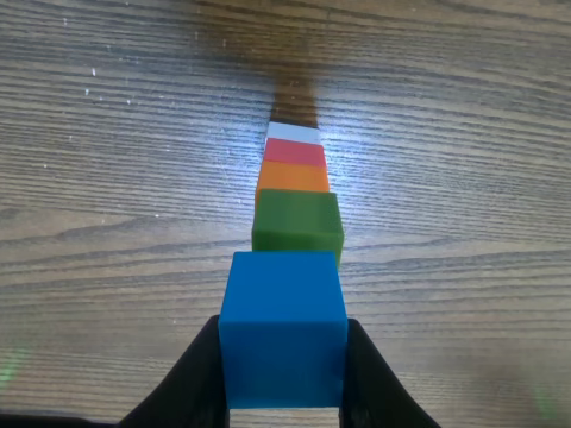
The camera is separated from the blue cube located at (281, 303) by 83 mm.
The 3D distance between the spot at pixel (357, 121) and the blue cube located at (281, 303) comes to 136 mm.
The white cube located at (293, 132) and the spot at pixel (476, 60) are 92 mm apart.
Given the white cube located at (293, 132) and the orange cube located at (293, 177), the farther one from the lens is the white cube.
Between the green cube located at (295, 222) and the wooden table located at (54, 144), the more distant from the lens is the wooden table.
